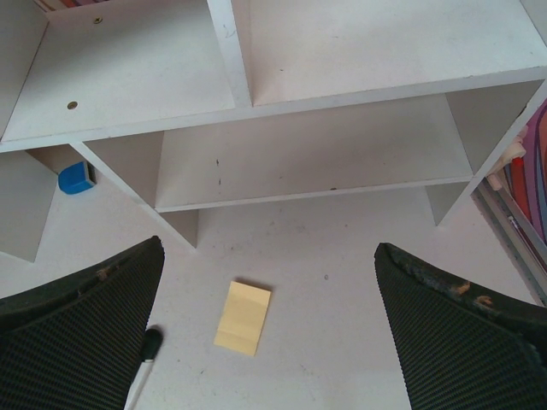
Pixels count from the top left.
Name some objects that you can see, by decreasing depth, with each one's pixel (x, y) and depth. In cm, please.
- blue plastic object: [78, 178]; 51.6 cm
- yellow sticky note pad: [240, 326]; 39.8 cm
- white shelf unit: [189, 107]; 22.7 cm

